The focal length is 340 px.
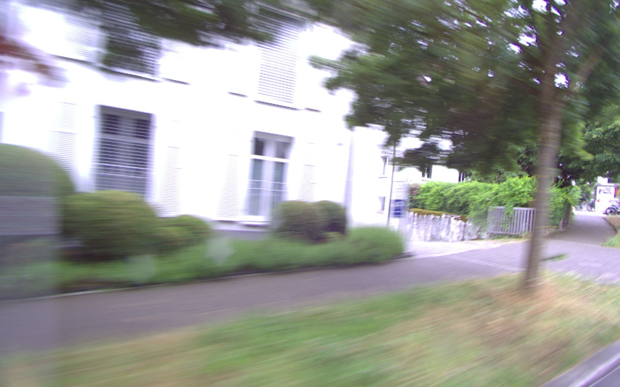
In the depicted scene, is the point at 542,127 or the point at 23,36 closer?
the point at 23,36

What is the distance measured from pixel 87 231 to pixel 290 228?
3.50 meters

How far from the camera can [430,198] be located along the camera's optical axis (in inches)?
717

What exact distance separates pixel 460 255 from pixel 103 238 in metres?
7.38

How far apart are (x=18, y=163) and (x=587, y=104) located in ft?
27.5

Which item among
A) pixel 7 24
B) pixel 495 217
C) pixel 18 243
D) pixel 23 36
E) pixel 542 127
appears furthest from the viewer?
pixel 495 217

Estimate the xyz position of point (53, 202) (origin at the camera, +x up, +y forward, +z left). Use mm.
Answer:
(-135, 5269, 3829)

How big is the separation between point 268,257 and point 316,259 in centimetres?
95

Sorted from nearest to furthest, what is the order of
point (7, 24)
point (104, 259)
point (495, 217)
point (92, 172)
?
point (7, 24), point (104, 259), point (92, 172), point (495, 217)

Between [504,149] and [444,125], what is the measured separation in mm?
1737

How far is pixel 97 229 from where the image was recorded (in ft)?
17.1

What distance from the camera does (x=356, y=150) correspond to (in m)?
9.85

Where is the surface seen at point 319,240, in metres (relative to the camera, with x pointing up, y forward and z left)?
(-0.97, 7.37, -0.21)

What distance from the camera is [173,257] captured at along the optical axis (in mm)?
5546

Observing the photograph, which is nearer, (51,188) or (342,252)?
(51,188)

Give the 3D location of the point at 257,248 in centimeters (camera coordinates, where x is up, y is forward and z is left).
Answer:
(-97, 633, 95)

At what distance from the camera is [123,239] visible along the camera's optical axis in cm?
527

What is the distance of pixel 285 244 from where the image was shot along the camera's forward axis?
650 cm

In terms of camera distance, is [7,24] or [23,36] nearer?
[7,24]

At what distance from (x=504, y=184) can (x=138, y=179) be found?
13582 mm

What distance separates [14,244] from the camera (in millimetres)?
4880

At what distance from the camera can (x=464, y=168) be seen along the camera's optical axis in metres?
7.12

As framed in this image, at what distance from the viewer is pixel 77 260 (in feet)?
18.6
